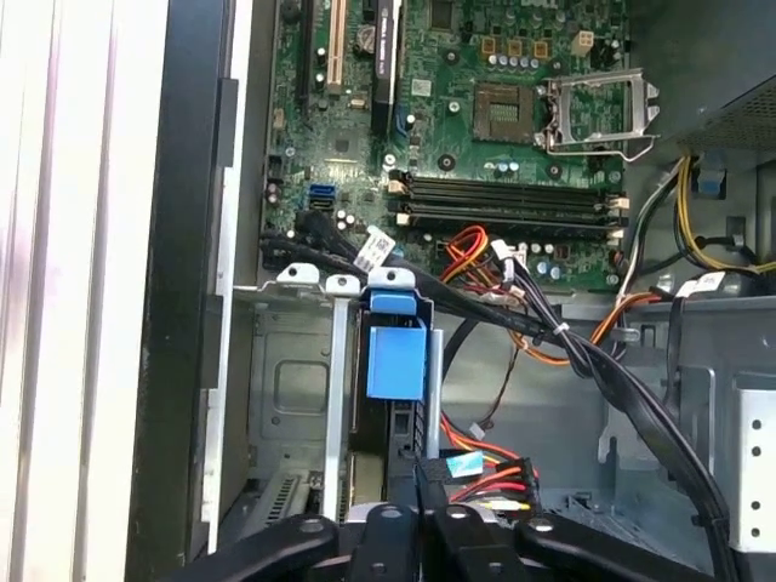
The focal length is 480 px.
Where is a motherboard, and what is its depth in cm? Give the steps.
Location: (410, 114)
Edges: (270, 143), (610, 146)
Apparent size = √((610 − 270)² + (146 − 143)²) = 340 px
Real size ≈ 23.0 cm
Depth = focal length × real size / apparent size = 480 × 23.0 / 340 = 32.5 cm
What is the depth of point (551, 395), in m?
0.340
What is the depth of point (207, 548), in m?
0.162
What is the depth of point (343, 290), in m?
0.176
